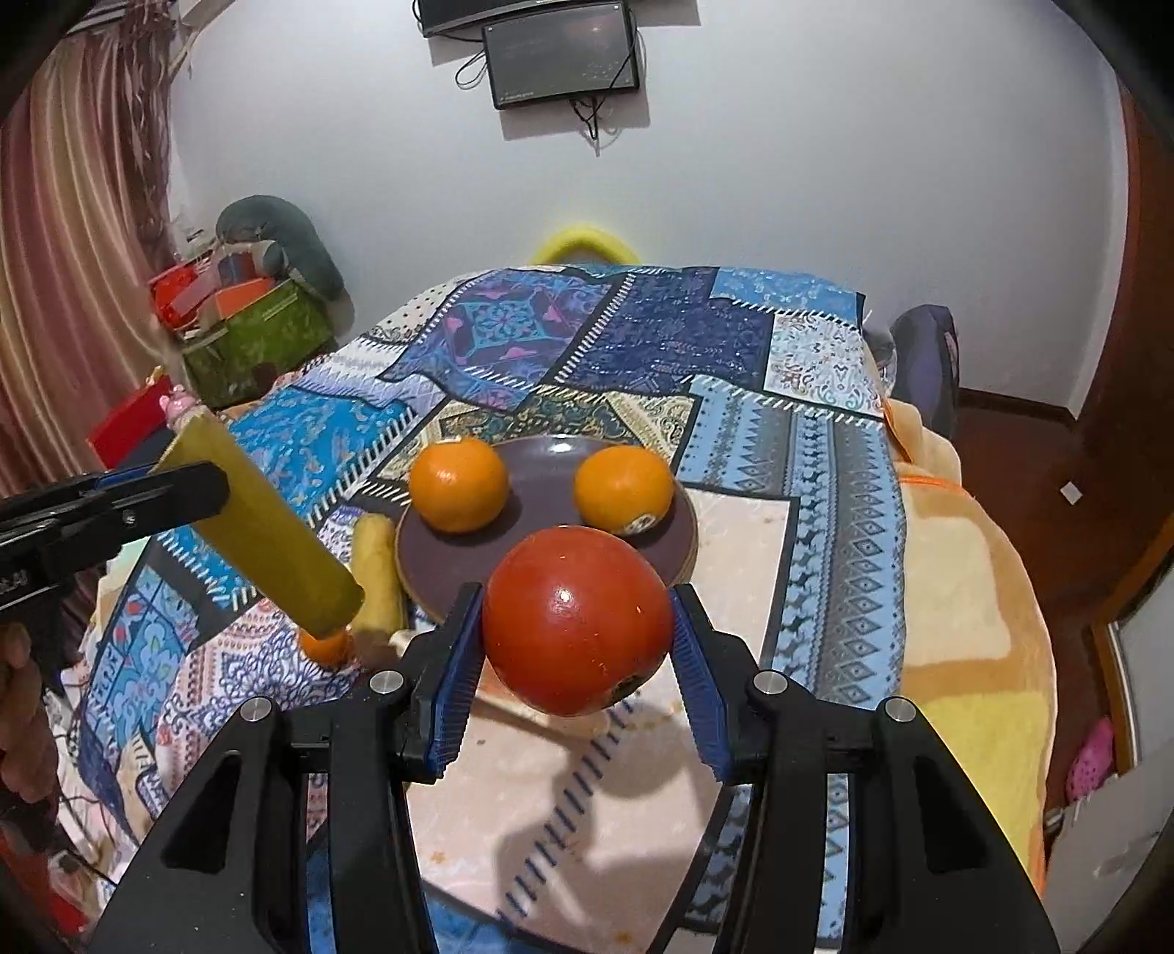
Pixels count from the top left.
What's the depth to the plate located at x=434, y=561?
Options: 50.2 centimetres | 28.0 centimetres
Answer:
28.0 centimetres
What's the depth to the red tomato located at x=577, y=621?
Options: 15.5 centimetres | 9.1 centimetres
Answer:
9.1 centimetres
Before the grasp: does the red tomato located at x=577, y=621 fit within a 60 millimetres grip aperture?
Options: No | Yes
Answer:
Yes
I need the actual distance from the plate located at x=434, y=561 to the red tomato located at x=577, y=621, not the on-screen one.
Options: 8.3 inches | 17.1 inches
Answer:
8.3 inches
